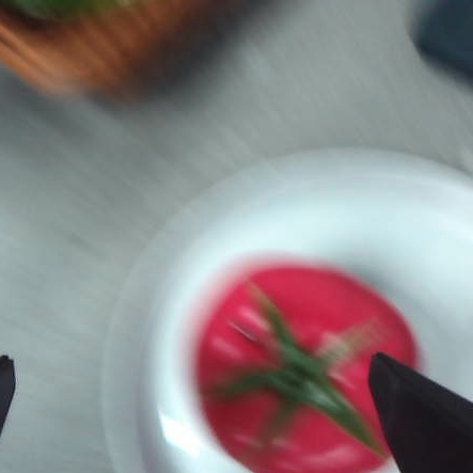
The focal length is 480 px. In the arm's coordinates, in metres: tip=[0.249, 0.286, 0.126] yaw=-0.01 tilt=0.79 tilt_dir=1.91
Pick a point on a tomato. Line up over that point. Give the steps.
Tomato: pixel (314, 454)
Going straight down, the gripper lands at: (261, 397)
Offset right in the image ≈ 0.022 m
Offset up in the image ≈ -0.021 m
Image right, in the arm's axes = (cos(yaw), sin(yaw)) = (cos(-0.01), sin(-0.01)) = (1.000, -0.010)
Image up, in the arm's axes = (-sin(yaw), cos(yaw)) = (0.010, 1.000)
Move = offset right · image right + offset up · image up = 0.022 · (1.000, -0.010) + (-0.021) · (0.010, 1.000) = (0.022, -0.021) m
Goal = tip + move = (0.249, 0.286) + (0.022, -0.021) = (0.271, 0.265) m
Length of the move = √(0.022² + (-0.021)²) = 0.030 m
Already lined up (within 0.02 m)? 0.030 ≥ 0.02, so no
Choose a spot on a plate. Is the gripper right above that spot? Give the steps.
Plate: pixel (423, 234)
Going straight down, the gripper lands at: (261, 397)
Offset right in the image ≈ 0.071 m
Offset up in the image ≈ 0.066 m
Image right, in the arm's axes = (cos(yaw), sin(yaw)) = (cos(-0.01), sin(-0.01)) = (1.000, -0.010)
Image up, in the arm's axes = (-sin(yaw), cos(yaw)) = (0.010, 1.000)
Move = offset right · image right + offset up · image up = 0.071 · (1.000, -0.010) + 0.066 · (0.010, 1.000) = (0.072, 0.065) m
Goal = tip + move = (0.249, 0.286) + (0.072, 0.065) = (0.321, 0.351) m
Length of the move = √(0.072² + 0.065²) = 0.097 m
Lined up (within 0.02 m)? 0.097 ≥ 0.02, so no
